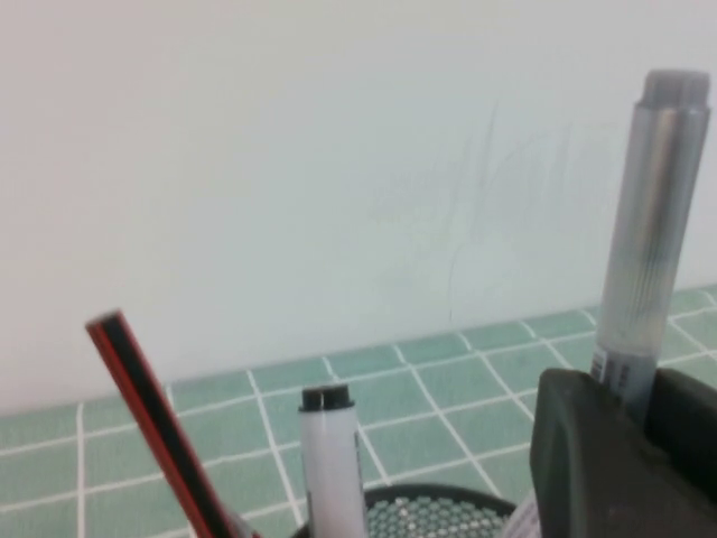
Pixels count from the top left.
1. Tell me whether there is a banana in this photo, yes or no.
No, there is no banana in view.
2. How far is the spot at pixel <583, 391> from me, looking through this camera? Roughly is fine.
4 in.
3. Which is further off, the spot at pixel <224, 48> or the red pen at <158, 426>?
The spot at pixel <224, 48>.
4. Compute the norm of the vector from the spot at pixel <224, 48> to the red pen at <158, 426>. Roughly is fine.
11 in.
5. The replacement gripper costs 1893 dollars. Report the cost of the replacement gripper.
1893 dollars
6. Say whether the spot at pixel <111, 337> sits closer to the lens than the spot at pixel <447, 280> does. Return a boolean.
True
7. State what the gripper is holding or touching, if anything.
The gripper is holding a silver-grey, pen-like cylinder.
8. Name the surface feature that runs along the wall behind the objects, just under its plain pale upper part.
green tiles with pale grout lines
